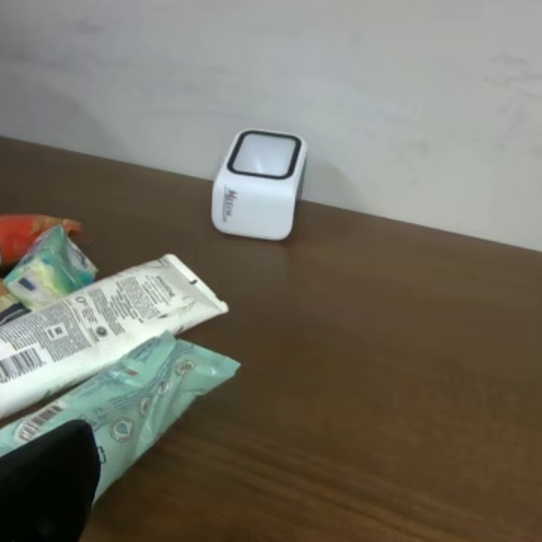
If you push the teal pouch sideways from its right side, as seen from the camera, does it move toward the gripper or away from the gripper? away from the gripper
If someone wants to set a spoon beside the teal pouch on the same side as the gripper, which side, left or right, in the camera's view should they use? right
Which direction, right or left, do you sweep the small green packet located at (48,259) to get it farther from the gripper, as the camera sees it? left
